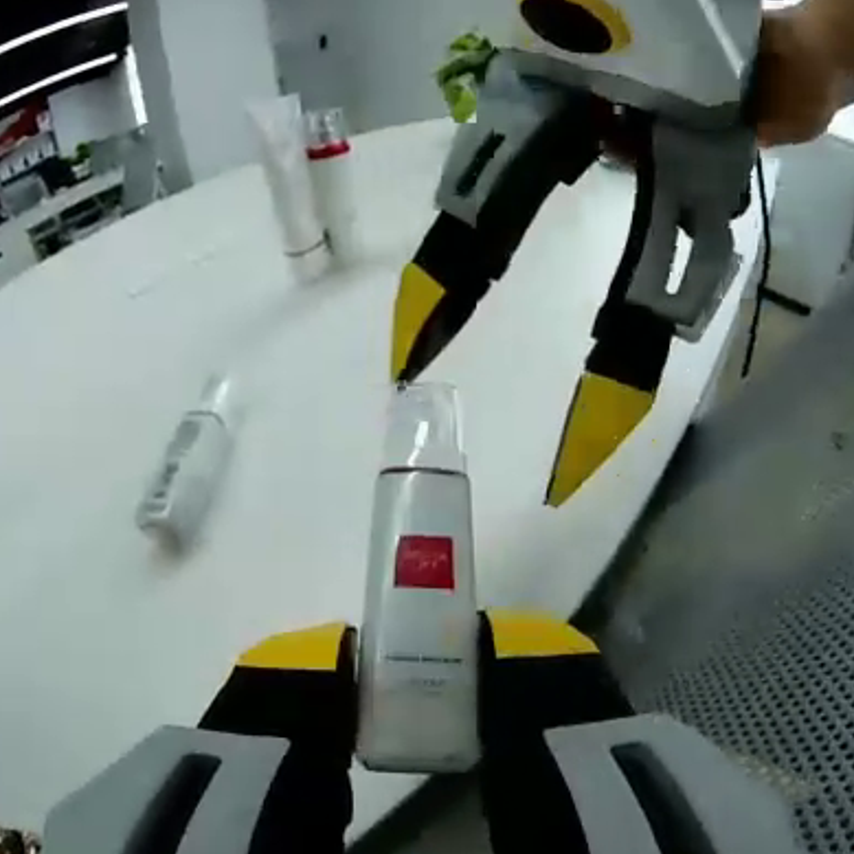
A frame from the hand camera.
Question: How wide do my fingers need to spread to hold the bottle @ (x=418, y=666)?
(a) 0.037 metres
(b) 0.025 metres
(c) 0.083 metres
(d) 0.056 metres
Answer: b

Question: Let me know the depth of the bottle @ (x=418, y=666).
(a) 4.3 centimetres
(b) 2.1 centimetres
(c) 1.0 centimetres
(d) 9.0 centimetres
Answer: d

